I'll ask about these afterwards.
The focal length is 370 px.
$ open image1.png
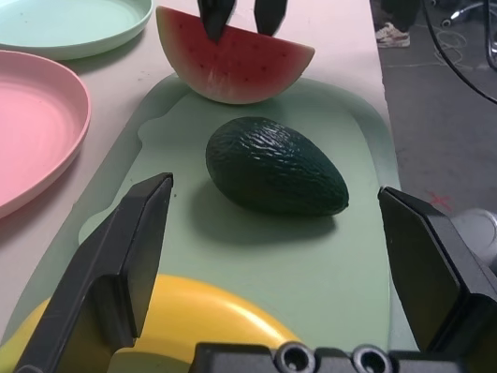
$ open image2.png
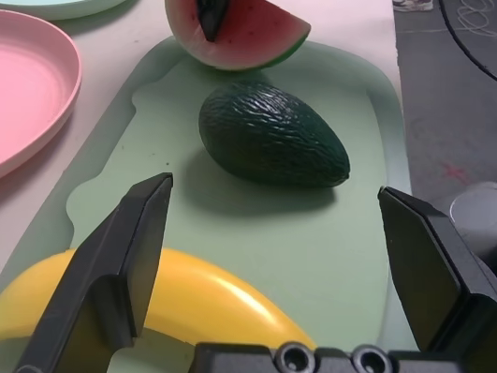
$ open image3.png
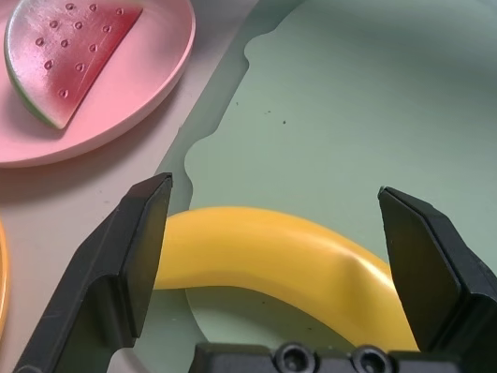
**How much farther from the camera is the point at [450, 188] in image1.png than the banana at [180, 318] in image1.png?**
About 124.1 centimeters further away.

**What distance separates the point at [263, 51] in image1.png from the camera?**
Estimated at 28.8 centimeters.

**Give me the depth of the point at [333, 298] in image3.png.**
The camera is 14.0 centimeters from the point at [333, 298] in image3.png.

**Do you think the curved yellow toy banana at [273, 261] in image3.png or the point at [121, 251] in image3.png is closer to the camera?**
Should be the point at [121, 251] in image3.png.

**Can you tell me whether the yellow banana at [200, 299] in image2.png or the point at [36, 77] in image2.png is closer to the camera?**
The yellow banana at [200, 299] in image2.png is closer to the camera.

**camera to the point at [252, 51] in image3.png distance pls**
Approximately 27.2 centimeters.

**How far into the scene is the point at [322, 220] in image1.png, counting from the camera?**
25.8 centimeters.

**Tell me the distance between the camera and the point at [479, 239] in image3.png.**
The depth is 18.2 centimeters.

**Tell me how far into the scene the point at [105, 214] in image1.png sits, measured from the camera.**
That's 24.4 centimeters.

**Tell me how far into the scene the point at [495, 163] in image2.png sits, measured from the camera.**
136.5 centimeters from the camera.

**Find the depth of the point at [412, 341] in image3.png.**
Estimated at 12.8 centimeters.

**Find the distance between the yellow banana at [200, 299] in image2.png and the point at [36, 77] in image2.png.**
About 23.8 centimeters, straight-line.

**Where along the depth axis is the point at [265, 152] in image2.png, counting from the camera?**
21.6 centimeters.

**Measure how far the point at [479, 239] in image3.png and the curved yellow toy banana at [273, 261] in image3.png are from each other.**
That's roughly 10.7 centimeters.

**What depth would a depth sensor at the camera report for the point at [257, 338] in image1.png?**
16.2 centimeters from the camera.

